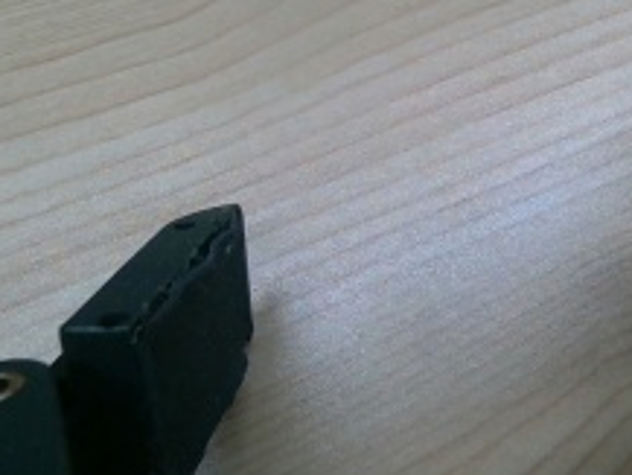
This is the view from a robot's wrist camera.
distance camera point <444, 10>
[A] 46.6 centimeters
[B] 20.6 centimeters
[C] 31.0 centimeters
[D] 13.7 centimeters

D

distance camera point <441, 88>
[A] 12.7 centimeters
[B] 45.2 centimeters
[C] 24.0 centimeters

A

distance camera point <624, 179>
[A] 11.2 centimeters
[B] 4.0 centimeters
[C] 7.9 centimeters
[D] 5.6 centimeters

A

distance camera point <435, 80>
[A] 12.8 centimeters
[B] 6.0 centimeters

A

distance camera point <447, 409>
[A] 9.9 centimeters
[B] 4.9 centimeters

A

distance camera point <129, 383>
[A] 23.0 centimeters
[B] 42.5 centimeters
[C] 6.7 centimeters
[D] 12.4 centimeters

C

